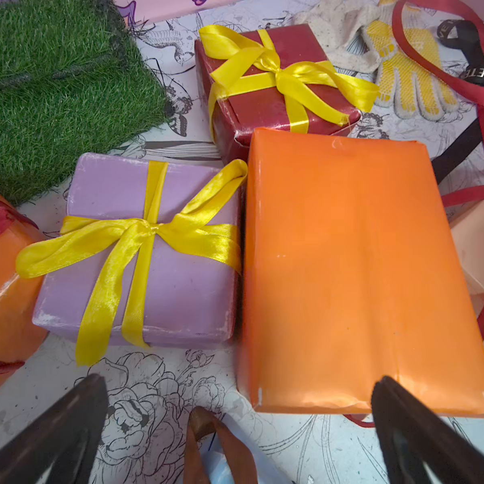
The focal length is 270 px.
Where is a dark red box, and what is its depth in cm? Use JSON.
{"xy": [255, 109], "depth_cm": 25.7}
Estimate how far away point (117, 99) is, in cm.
33.0
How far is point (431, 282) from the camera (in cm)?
17.1
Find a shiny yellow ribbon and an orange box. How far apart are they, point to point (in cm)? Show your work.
Shiny yellow ribbon: pixel (225, 44), depth: about 25.7 cm
Orange box: pixel (357, 305), depth: about 16.1 cm
Gap across the image: about 22.4 cm
Depth gap = 25.7 - 16.1 = 9.6 cm
Distance = sqrt(gap across the image^2 + depth gap^2) = sqrt(22.4^2 + 9.6^2) = 24.4 cm
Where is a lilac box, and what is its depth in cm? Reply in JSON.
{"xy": [193, 284], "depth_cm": 19.0}
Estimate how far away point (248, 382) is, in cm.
15.0
